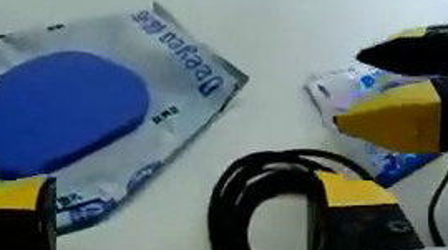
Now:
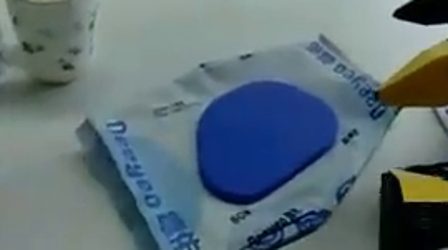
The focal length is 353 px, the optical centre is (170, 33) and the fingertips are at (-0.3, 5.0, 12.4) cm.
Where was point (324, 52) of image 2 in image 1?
[154, 21]
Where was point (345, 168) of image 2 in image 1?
[150, 151]
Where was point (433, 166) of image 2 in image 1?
[286, 154]
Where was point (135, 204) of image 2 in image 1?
out of view
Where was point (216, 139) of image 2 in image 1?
[0, 111]
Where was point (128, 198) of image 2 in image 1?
out of view
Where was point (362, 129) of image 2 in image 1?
[184, 107]
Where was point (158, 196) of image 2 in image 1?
out of view
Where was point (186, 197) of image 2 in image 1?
out of view
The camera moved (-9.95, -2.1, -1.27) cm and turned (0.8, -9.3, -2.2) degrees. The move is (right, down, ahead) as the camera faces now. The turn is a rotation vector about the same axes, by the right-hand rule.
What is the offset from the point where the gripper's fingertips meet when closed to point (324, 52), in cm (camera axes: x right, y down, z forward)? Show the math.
In image 1: (154, 21)
Lens distortion: too large to triangulate
Depth by eye ≈ 28.0 cm
Right of the camera ≈ 13.1 cm
Down from the camera ≈ 1.6 cm
Offset = (right, down, depth) - fingertips = (13.1, 1.6, 28.0) - (-0.3, 5.0, 12.4) = (13.4, -3.4, 15.6) cm
Would the fingertips close on that exact spot? no
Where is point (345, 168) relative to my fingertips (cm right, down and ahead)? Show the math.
In image 1: (150, 151)
Lens distortion: too large to triangulate
Depth by eye ≈ 20.4 cm
Right of the camera ≈ 11.8 cm
Down from the camera ≈ 9.0 cm
Offset = (right, down, depth) - fingertips = (11.8, 9.0, 20.4) - (-0.3, 5.0, 12.4) = (12.1, 4.0, 8.0) cm
Would the fingertips close on that exact spot? no
